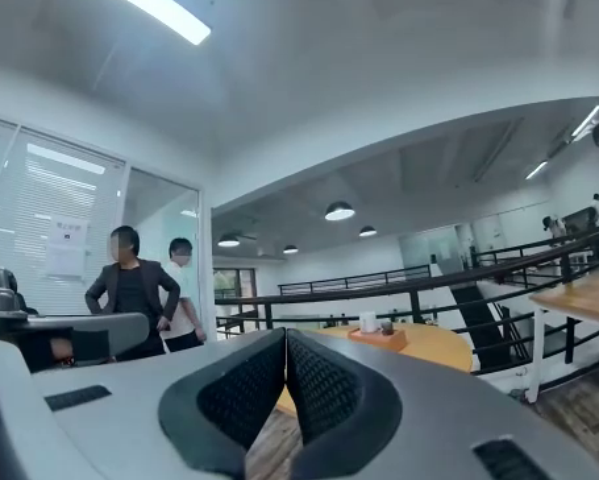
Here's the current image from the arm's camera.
Where in the image do you see a railing, and how far from the camera (in m)? x=460, y=277, 1.2 meters
Camera-to-point at x=171, y=317 range, in m? Leave out the unit. 1.2
